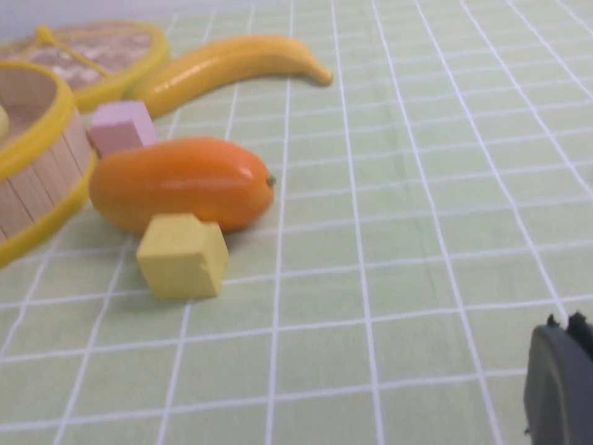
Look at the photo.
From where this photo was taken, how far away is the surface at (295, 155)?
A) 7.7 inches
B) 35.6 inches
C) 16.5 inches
C
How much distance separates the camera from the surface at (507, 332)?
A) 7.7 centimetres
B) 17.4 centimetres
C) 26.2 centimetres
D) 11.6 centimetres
C
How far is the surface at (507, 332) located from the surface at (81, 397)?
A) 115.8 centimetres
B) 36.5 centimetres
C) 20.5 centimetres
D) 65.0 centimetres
C
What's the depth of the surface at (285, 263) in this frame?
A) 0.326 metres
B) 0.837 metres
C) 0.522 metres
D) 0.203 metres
A
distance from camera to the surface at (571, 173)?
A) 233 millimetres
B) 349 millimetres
B
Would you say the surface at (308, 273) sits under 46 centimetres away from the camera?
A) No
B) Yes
B
